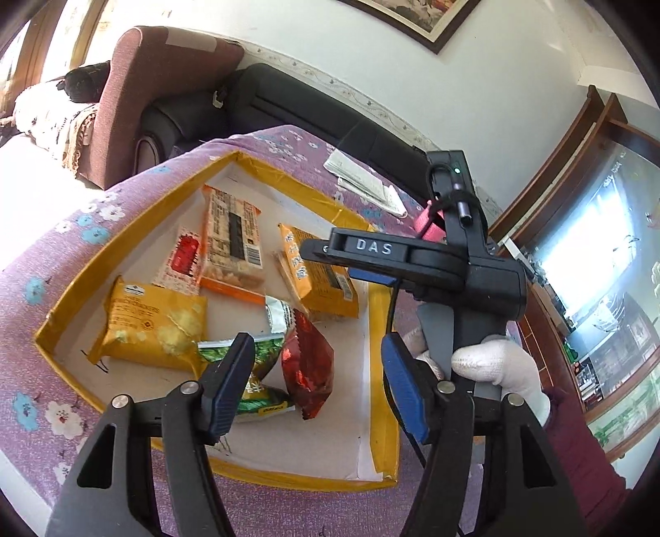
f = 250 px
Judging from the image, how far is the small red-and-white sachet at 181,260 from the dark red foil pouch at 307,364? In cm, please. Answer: About 13 cm
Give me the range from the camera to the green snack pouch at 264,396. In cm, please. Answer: About 13 cm
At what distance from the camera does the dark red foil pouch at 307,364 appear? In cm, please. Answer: About 13 cm
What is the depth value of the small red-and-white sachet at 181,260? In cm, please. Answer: About 18 cm
